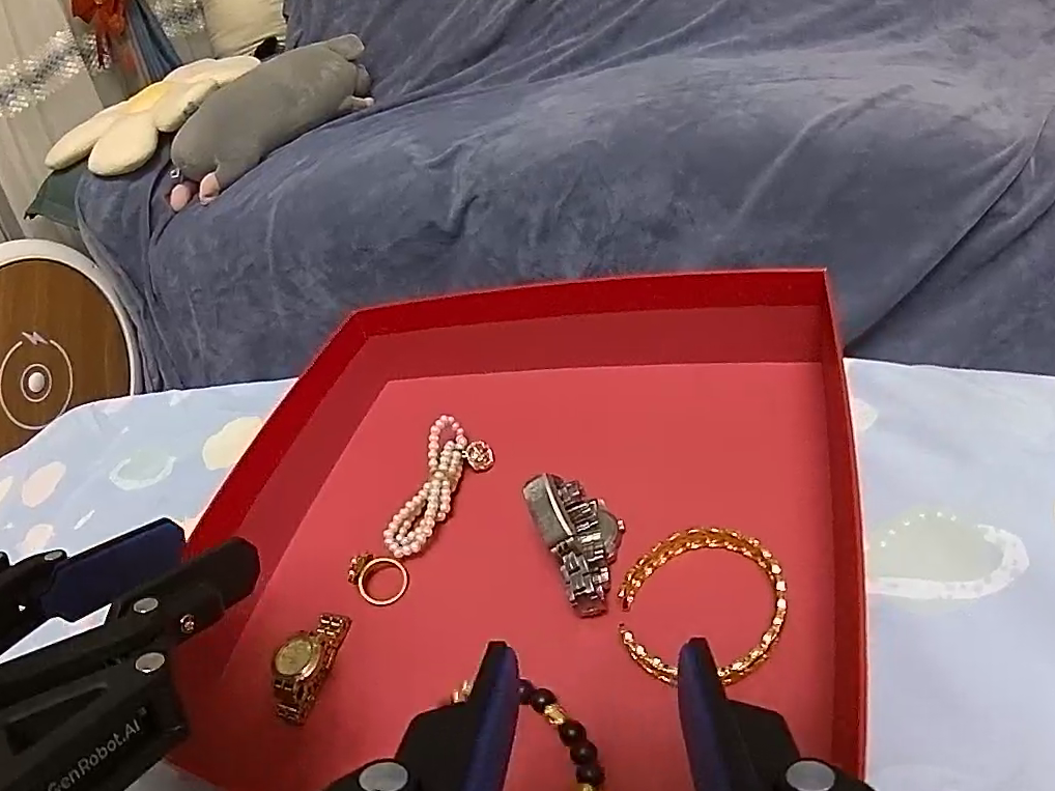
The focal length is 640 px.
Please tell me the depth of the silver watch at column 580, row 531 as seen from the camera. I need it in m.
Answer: 0.22 meters, roughly.
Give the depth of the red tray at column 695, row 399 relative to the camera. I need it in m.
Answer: It's about 0.28 meters away.
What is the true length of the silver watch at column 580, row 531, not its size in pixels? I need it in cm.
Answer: Maybe 4 centimeters.
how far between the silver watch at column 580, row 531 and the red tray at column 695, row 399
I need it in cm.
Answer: Roughly 9 centimeters.
